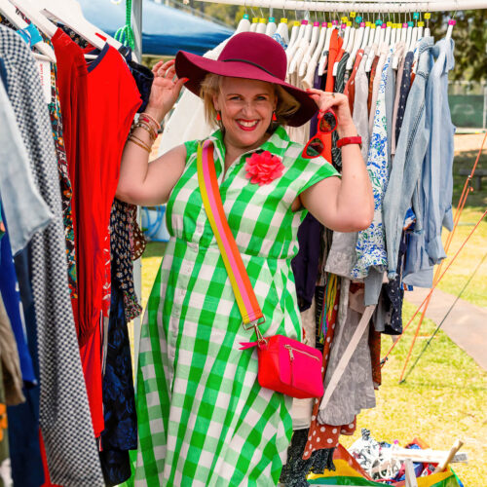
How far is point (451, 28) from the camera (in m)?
3.082
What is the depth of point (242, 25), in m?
3.127
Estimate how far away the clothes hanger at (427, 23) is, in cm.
308.7
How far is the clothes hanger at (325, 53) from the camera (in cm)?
293.6
